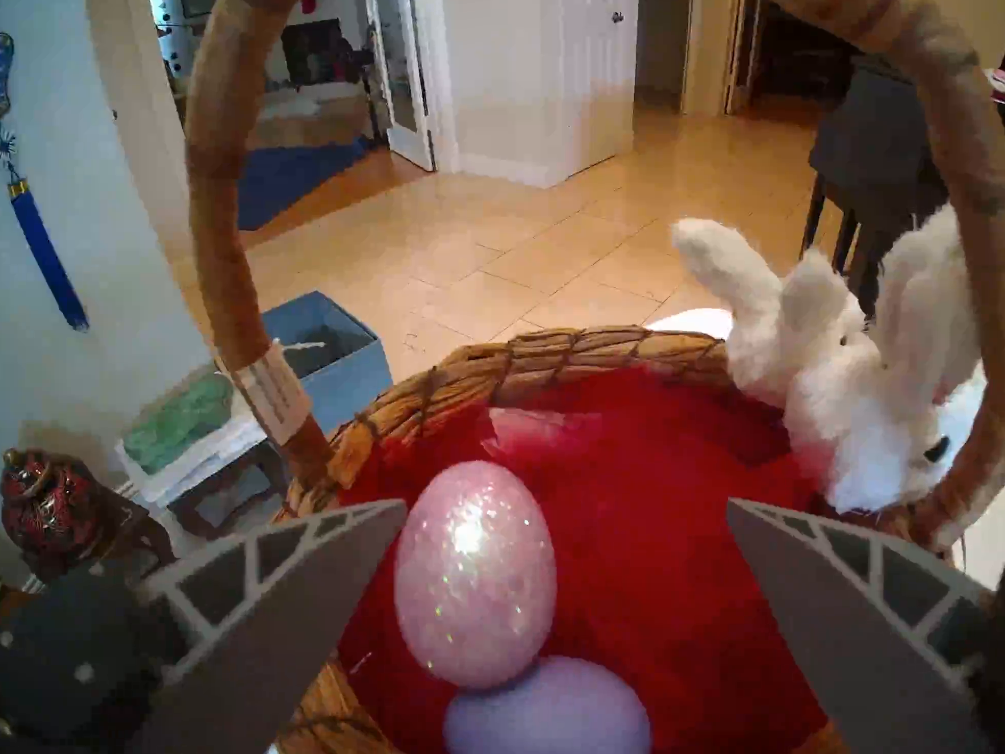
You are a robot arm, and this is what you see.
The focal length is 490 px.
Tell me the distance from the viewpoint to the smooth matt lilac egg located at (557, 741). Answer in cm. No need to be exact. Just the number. 11
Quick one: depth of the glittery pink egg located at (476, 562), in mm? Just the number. 120
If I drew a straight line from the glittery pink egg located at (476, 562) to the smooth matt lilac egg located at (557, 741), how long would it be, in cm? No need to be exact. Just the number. 5
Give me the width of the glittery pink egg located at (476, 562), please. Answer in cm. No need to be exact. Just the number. 4
